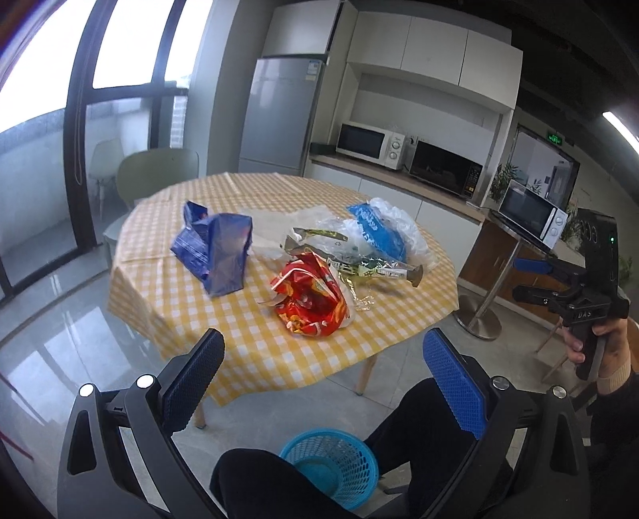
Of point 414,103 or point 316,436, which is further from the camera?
point 414,103

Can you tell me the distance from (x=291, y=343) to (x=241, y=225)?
154mm

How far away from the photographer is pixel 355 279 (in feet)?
1.132

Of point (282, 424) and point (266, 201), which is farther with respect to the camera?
point (282, 424)

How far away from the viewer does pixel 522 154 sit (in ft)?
4.621

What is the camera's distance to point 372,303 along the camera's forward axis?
33.9 cm

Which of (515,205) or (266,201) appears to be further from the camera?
(515,205)

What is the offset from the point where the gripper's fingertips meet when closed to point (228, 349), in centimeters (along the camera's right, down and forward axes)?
(-10.3, 5.8, 10.9)

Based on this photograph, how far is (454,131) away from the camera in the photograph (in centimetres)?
148.7

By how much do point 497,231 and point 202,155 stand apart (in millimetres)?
2409

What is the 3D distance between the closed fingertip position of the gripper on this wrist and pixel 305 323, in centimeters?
13.0

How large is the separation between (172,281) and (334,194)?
0.610 m

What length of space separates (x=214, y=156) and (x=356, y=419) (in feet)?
6.252

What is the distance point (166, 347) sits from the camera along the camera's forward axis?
26.7cm

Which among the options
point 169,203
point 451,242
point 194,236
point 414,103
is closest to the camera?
point 194,236

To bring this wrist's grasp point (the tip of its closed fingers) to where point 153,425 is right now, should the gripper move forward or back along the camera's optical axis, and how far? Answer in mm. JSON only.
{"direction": "back", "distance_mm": 86}

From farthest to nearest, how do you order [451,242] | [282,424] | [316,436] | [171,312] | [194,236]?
[451,242] → [282,424] → [316,436] → [194,236] → [171,312]

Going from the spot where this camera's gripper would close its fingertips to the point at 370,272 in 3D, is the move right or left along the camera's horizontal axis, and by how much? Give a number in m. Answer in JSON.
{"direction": "right", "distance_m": 0.063}

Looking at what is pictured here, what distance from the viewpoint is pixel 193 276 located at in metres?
0.313

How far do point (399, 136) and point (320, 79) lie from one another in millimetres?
635

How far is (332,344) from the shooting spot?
0.268 m

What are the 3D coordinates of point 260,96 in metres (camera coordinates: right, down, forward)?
(-0.435, -1.151, 1.367)

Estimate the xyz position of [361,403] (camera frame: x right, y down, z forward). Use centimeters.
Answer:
(15.9, 60.1, 92.7)

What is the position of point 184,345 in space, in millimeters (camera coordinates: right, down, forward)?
(-162, 94, 240)

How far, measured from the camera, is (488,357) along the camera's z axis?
1.248 metres

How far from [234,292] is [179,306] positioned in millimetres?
77

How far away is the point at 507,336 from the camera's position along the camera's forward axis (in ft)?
4.769
